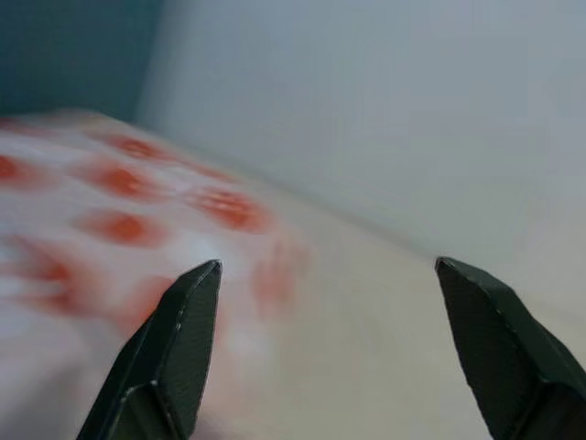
In camera coordinates, the spot at pixel <233, 25> has a depth of 782 millimetres.
Measured from the camera, the spot at pixel <326, 215> is 841 millimetres away.
The estimated distance from the spot at pixel <326, 215> to the spot at pixel <176, 61> is 470 millimetres.
The camera sees the spot at pixel <190, 89> at a depth of 813 millimetres.
The spot at pixel <166, 77> appears at a camera distance of 801 millimetres.
Along the camera's viewing axis, the spot at pixel <168, 133> is 840 millimetres out.
